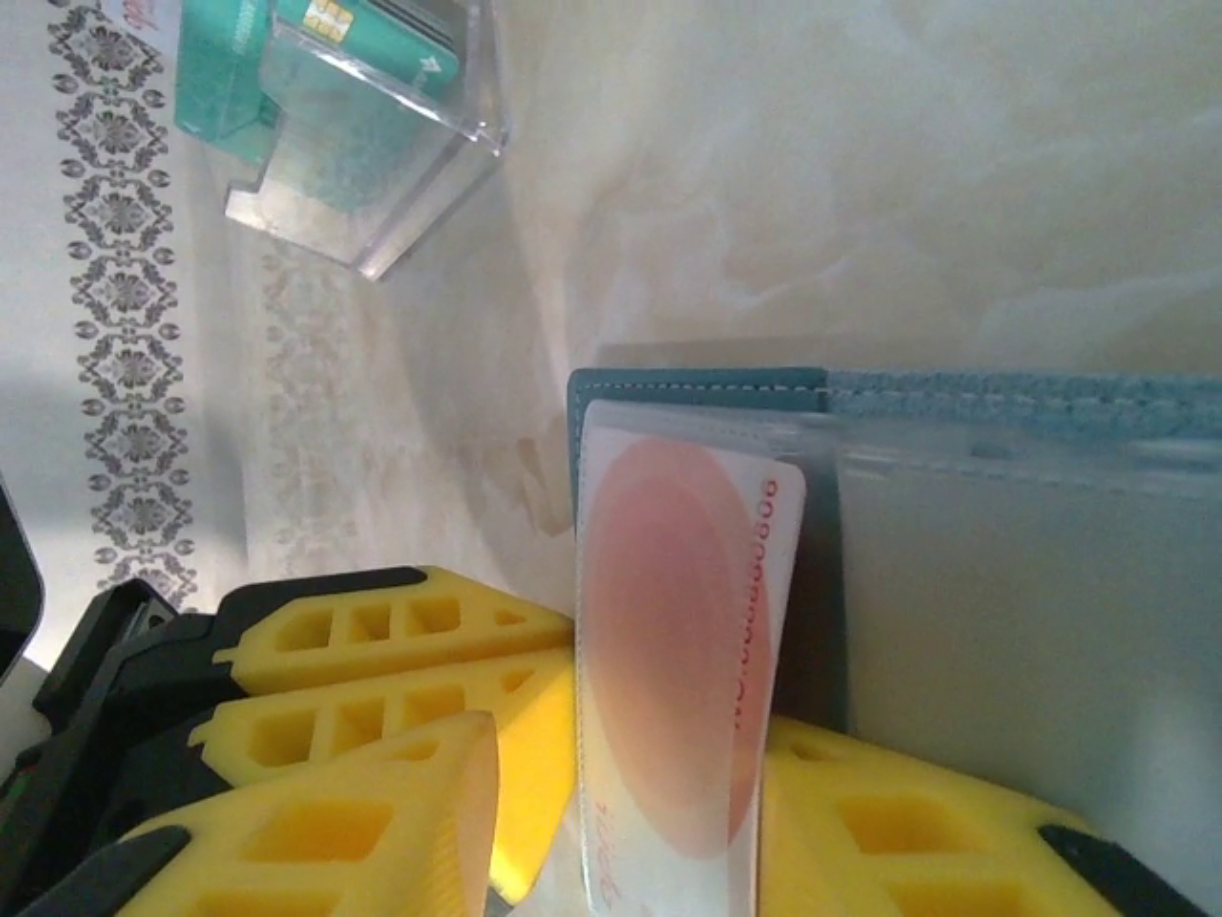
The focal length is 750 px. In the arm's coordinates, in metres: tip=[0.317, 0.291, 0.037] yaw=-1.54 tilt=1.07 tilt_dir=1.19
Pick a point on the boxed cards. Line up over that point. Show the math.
Boxed cards: at (373, 42)
Spot straight below the gripper: (674, 733)
Offset right in the image ≈ -0.087 m
Offset up in the image ≈ 0.117 m
Image right, in the arm's axes = (cos(yaw), sin(yaw)) = (cos(-1.54), sin(-1.54)) = (0.031, -1.000)
Image up, in the arm's axes = (-sin(yaw), cos(yaw)) = (1.000, 0.031)
Move = offset right * image right + offset up * image up = -0.087 * (0.031, -1.000) + 0.117 * (1.000, 0.031) = (0.114, 0.091) m
Goal = tip + move = (0.317, 0.291) + (0.114, 0.091) = (0.431, 0.382) m
Distance to move = sqrt(0.114^2 + 0.091^2) = 0.146 m
Lined up before the move (within 0.02 m)? 0.146 >= 0.02, so no
